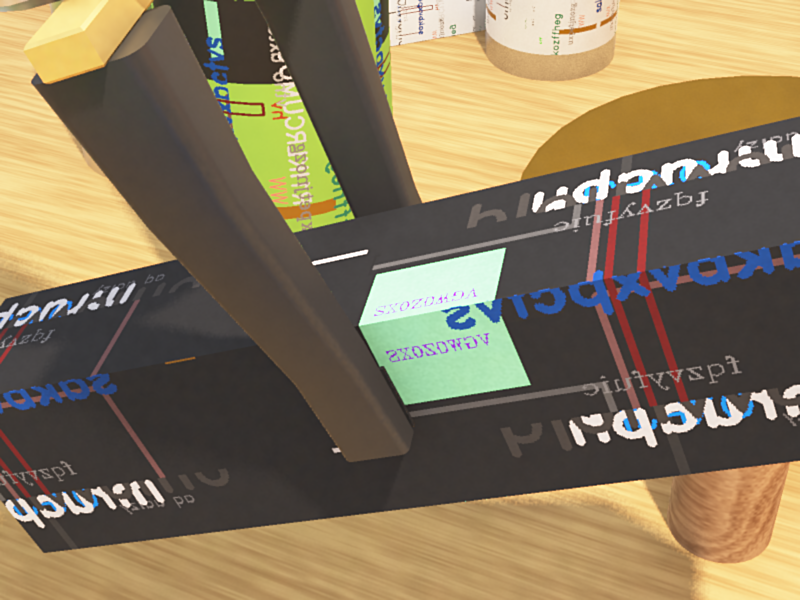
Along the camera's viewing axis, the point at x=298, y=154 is 0.37m out.
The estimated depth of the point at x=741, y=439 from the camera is 0.21m.
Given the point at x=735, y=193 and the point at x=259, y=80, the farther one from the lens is the point at x=259, y=80.
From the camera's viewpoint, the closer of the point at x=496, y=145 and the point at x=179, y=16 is the point at x=179, y=16.
